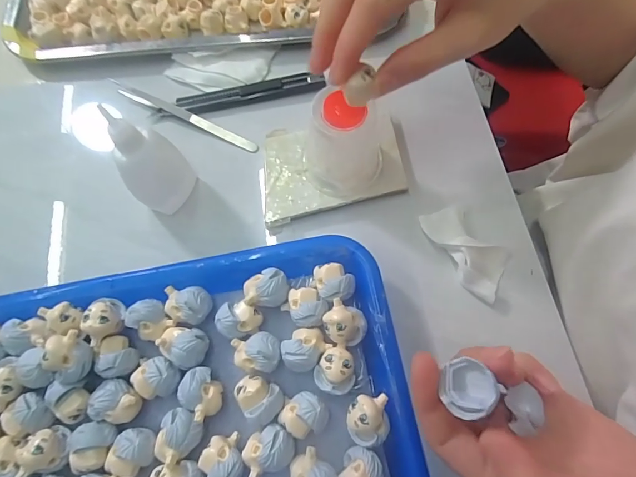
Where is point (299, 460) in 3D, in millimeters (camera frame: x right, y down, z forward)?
(-10, 121, 209)

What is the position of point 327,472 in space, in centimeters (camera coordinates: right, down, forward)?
(0.5, 12.6, 20.5)

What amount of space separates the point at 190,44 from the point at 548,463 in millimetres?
371

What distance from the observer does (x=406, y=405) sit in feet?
0.698

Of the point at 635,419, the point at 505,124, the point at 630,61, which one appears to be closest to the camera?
the point at 635,419

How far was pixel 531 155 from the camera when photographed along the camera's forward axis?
0.621 meters

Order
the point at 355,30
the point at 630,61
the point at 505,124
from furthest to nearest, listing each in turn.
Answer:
the point at 505,124
the point at 630,61
the point at 355,30

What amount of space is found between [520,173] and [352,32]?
1.089 ft

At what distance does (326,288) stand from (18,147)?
0.281 metres

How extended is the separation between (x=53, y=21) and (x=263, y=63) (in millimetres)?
187

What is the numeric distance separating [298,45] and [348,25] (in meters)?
0.160

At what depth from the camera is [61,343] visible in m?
0.216

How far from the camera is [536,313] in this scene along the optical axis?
0.841ft

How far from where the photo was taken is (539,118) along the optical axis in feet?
1.935

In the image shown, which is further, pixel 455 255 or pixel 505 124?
pixel 505 124

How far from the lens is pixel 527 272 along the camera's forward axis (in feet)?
0.869

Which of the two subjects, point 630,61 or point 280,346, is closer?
point 280,346

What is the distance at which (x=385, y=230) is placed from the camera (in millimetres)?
277

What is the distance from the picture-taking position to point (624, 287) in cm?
20.6

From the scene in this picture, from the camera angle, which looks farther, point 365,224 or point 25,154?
point 25,154

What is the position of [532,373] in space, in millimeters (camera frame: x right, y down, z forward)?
(103, 65, 183)

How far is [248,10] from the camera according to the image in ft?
1.100

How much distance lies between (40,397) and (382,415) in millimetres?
200
